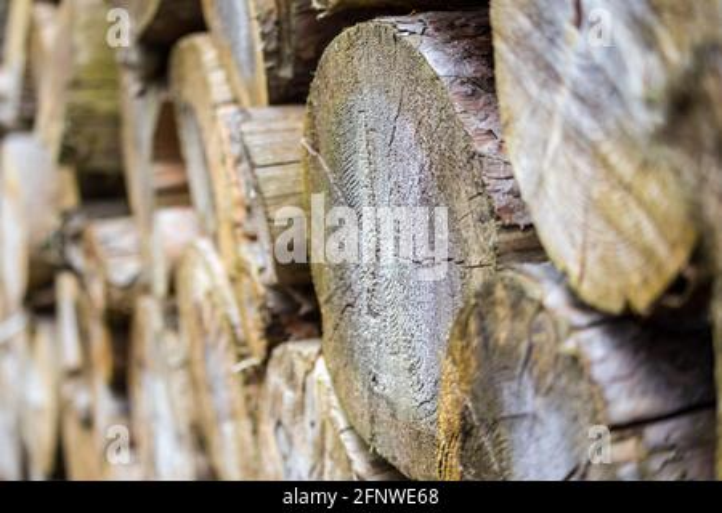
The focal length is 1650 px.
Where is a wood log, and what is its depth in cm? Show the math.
Location: (442, 201)
Edges: (390, 460), (419, 15)
Span in the image = √((419 - 390)² + (460 - 15)²) = 446 px
Real span ≈ 18.0 cm
Distance = focal length · real span / span in the image = 1650 · 18.0 / 446 = 66.6 cm
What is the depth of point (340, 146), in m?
0.705
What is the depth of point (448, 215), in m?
0.632
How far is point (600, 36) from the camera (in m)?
0.525
